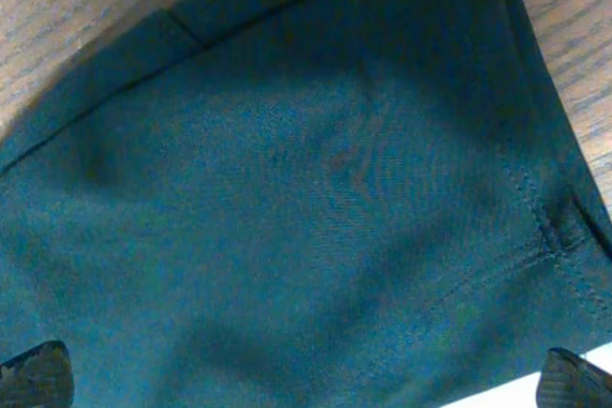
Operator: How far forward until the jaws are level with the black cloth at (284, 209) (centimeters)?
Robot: 4.5 cm along the approach axis.
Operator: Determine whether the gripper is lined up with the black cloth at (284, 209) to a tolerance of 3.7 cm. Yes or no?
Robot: Yes
